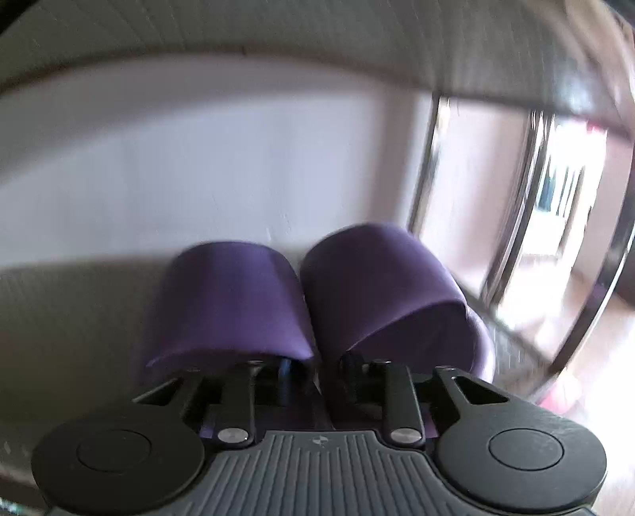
Can you see whether point x=233, y=434 or point x=260, y=100 is farther from the camera?
Answer:
That would be point x=260, y=100.
Can you see whether point x=134, y=143 or point x=426, y=235 is farther from the camera?
Answer:
That would be point x=426, y=235.
Tell me how far it is between point x=426, y=235 and point x=233, y=434.
Answer:
Straight line: 49.4 cm.
Depth of point x=191, y=153 from the viewer?
Answer:
About 30.6 cm from the camera.
If I'm looking through this camera, how far away is point x=527, y=377?
Answer:
Roughly 27.9 cm.
Depth reading at point x=159, y=166?
Answer:
Around 29.7 cm.
Judging from the image, how far is point x=527, y=377 from point x=159, y=166?
Answer:
50.6 cm or so.
